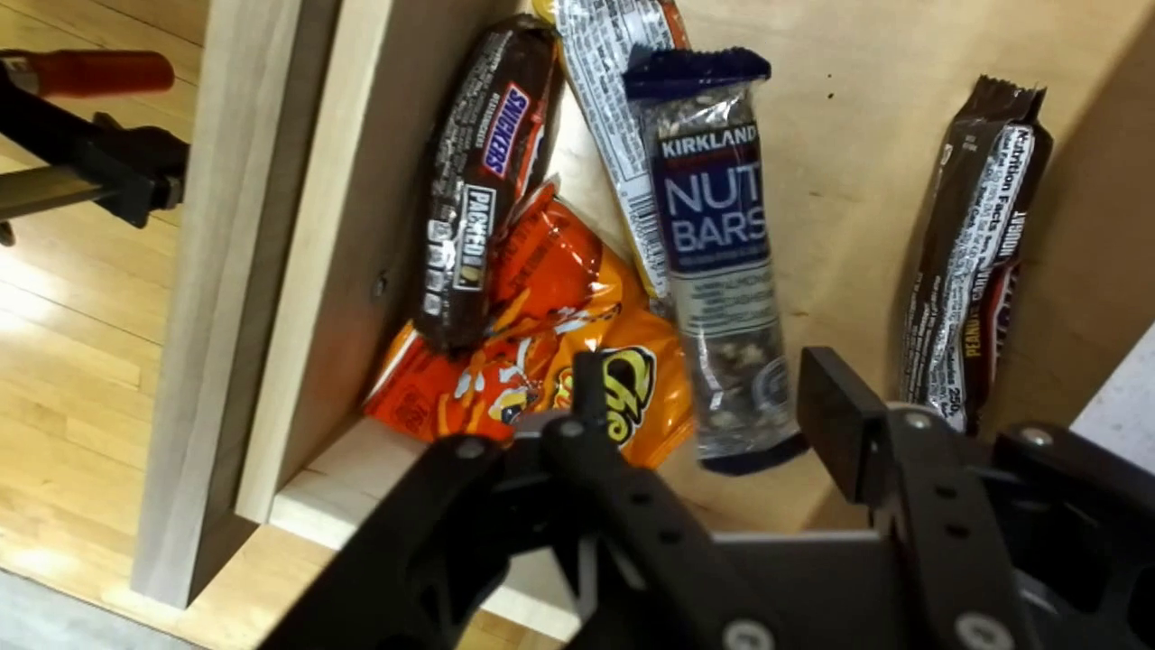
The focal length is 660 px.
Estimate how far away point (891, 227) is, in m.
0.25
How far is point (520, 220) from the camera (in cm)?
24.8
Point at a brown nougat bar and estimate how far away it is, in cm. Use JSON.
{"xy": [978, 245], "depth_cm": 21.7}
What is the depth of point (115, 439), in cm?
134.7
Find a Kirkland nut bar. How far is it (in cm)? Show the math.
Location: (717, 226)
Endpoints: (694, 51), (734, 475)
Size in the image = √((734 − 694)² + (475 − 51)²) = 426 px
Real size ≈ 13.8 cm
Depth = focal length × real size / size in the image = 660 × 13.8 / 426 = 21.4 cm
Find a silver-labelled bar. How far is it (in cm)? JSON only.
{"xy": [619, 108], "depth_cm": 21.7}
